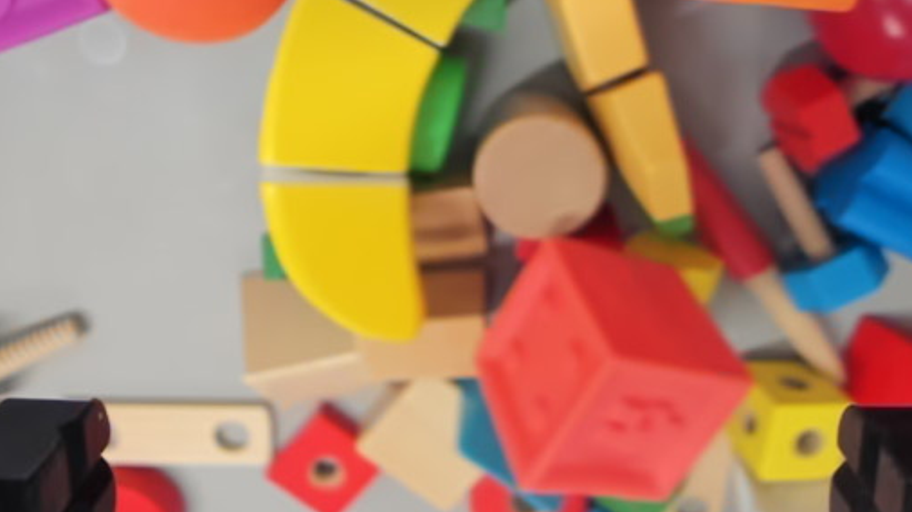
- Confirm or deny: the red cube @ (611, 377) is wider than 0.04 m.
- yes
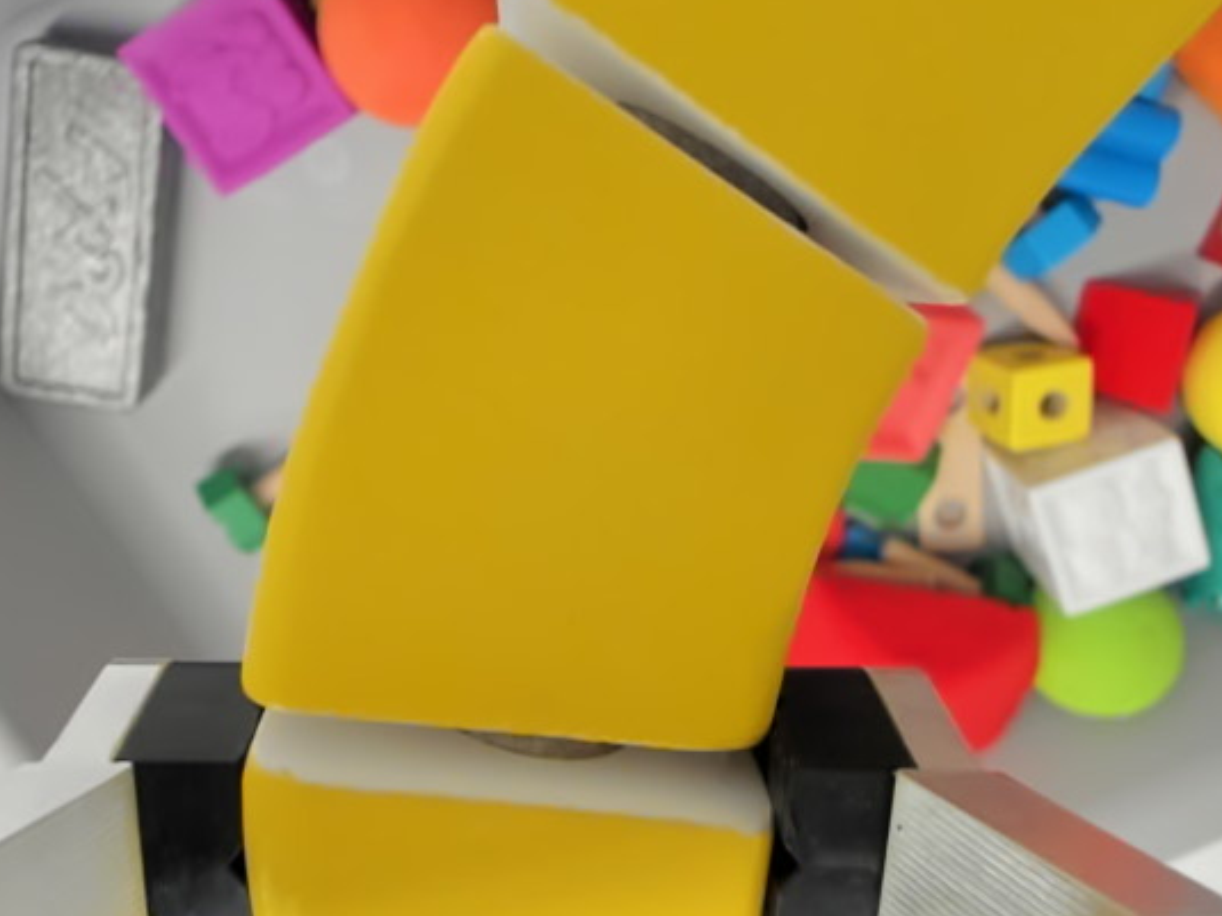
- Confirm or deny: the magenta cube @ (231, 67) is wider than 0.03 m.
- yes
